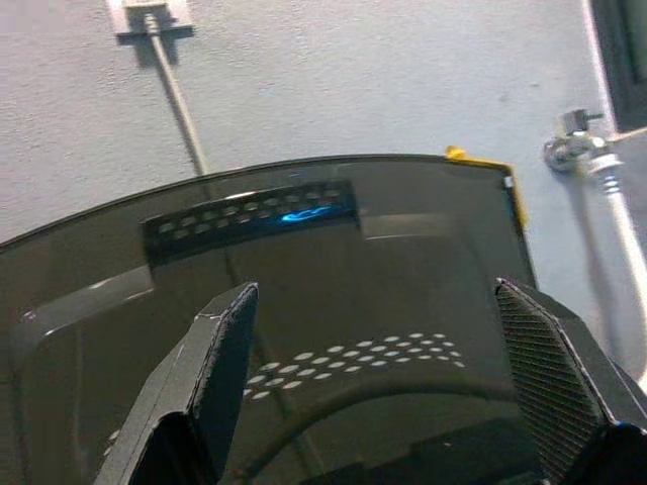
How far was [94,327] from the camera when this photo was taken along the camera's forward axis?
276mm

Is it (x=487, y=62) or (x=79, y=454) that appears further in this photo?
(x=487, y=62)

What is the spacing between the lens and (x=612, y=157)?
585 millimetres

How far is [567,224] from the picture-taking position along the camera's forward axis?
0.608 metres

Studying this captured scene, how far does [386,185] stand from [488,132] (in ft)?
1.074

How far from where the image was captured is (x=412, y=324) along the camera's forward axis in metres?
0.324

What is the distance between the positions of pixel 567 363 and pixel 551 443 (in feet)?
0.057

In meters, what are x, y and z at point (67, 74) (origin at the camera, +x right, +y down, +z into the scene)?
(-0.285, -0.182, 0.449)

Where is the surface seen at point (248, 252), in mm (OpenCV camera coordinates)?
(-57, 8, 298)

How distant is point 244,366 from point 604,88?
741mm

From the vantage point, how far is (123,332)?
0.279 meters

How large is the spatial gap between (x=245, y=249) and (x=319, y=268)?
5.7 centimetres

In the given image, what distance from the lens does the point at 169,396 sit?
0.071 m

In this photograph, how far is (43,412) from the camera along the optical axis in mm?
266

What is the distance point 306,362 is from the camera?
0.304 m

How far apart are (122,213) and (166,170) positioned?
0.654 feet

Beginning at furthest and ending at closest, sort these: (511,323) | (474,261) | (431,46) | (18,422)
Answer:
(431,46) > (474,261) > (18,422) > (511,323)

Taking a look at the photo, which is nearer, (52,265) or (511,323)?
(511,323)

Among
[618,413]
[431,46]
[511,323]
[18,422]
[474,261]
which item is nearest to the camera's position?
[618,413]

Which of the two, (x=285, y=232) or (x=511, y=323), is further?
(x=285, y=232)

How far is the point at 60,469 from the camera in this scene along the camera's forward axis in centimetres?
26.5

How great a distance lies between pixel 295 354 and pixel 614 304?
0.555m

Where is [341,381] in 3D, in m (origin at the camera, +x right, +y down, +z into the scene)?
(0.010, 0.104, 0.308)
